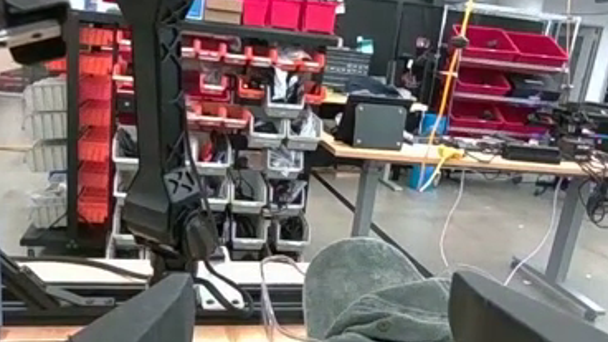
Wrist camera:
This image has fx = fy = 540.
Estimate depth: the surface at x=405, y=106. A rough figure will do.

2.3 m

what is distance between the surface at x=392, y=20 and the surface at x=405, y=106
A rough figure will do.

2.7 m

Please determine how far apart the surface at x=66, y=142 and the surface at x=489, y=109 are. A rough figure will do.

3.7 m

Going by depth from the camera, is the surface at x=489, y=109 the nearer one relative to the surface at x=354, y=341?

No

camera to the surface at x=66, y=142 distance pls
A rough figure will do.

2.5 m

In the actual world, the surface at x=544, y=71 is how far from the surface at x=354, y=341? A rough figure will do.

5.1 m

